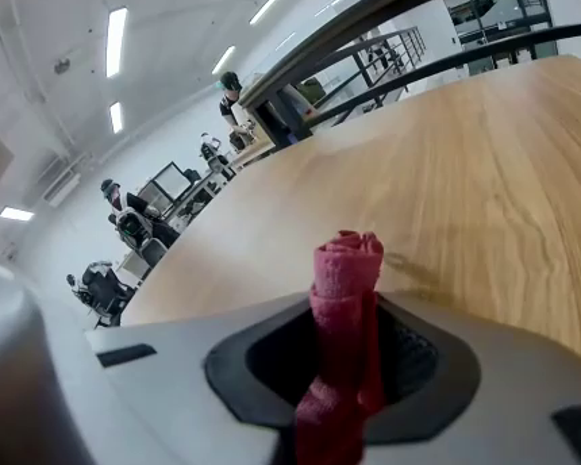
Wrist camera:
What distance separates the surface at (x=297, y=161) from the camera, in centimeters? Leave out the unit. 49.6
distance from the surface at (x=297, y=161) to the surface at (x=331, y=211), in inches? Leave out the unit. 11.4
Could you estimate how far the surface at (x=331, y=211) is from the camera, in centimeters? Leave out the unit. 25.1
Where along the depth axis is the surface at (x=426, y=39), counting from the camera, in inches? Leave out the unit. 128.0
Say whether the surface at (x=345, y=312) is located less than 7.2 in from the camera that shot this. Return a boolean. true
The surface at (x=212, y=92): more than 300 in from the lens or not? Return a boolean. false
